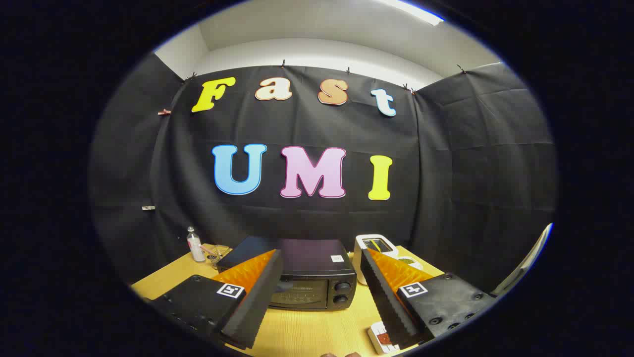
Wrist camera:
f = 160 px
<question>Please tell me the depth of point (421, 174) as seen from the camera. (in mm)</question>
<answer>1030 millimeters</answer>
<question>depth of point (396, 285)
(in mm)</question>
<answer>74 millimeters</answer>
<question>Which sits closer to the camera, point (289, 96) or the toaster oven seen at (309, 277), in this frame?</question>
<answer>The toaster oven seen at (309, 277)</answer>
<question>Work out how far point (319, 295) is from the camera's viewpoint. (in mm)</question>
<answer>294 millimeters</answer>
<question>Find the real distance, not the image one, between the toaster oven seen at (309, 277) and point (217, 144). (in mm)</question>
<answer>934 millimeters</answer>
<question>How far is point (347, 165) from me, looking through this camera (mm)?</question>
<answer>945 millimeters</answer>
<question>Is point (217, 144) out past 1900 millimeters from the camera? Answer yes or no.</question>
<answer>No</answer>
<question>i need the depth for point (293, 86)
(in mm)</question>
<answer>885 millimeters</answer>
